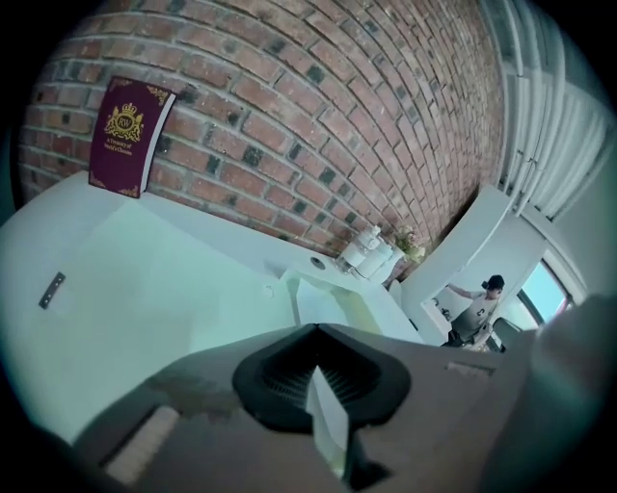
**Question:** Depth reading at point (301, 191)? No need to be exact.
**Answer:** Approximately 376mm.

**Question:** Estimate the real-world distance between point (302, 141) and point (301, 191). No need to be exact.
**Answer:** Approximately 127mm.

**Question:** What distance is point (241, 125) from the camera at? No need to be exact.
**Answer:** Approximately 227mm.

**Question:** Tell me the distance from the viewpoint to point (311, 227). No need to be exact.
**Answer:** Approximately 471mm.

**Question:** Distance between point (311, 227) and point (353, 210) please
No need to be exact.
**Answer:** Approximately 158mm.

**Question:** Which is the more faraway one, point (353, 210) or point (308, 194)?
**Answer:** Point (353, 210).

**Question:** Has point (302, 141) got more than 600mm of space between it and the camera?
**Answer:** Nope.

